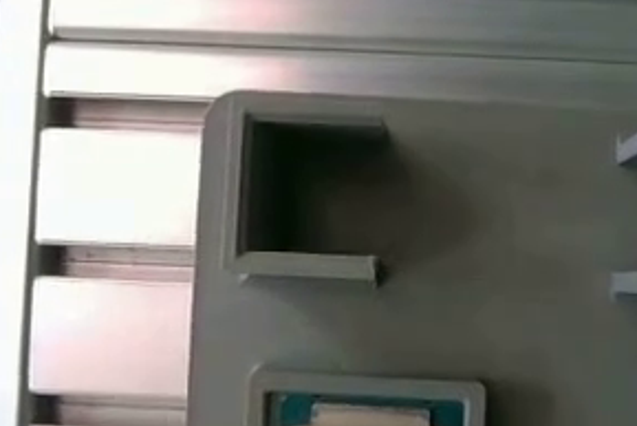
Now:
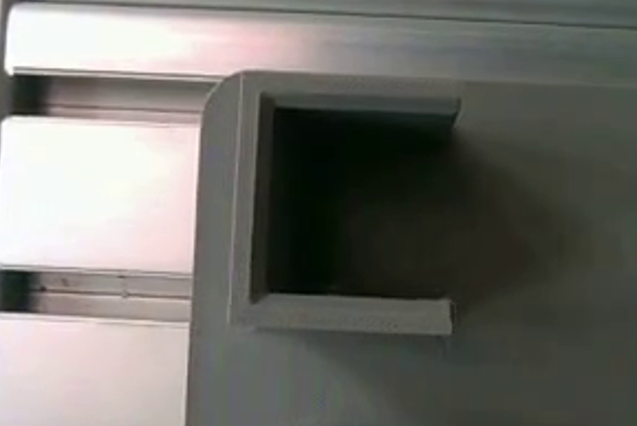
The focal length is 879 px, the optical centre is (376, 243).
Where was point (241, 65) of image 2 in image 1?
[229, 87]
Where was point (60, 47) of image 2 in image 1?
[87, 76]
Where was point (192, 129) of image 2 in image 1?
[192, 136]
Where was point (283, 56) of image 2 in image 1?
[260, 80]
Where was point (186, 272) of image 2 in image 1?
[183, 243]
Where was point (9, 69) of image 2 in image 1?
[47, 93]
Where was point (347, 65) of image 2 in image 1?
[306, 87]
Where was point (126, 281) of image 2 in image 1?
[139, 252]
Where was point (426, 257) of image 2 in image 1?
[365, 232]
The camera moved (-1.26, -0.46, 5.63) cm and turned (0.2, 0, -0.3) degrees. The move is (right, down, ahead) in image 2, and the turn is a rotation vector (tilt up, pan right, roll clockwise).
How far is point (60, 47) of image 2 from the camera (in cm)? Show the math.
Match in image 1: (87, 76)
Lens distortion: small
Corrected for the turn = (87, 76) rotated by (-0.2, 0, 0.3) degrees = (88, 78)
Disparity in y = 78 - 47 = 31 px
Pixels from centre = 78 - 243 = -165 px
Depth = (focal length × move down - pixels from centre × move ahead) / disparity = (879 × (-0.46) - (-165) × 5.63) / 31 = (-404.34 - (-928.95)) / 31 = 524.61 / 31 = 16.9 cm
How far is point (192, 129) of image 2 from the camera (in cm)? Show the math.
Match in image 1: (192, 136)
Lens distortion: small
Corrected for the turn = (192, 136) rotated by (-0.2, 0, 0.3) degrees = (193, 138)
Disparity in y = 138 - 129 = 9 px, too small to triangulate
Depth by eye ≈ 17.7 cm
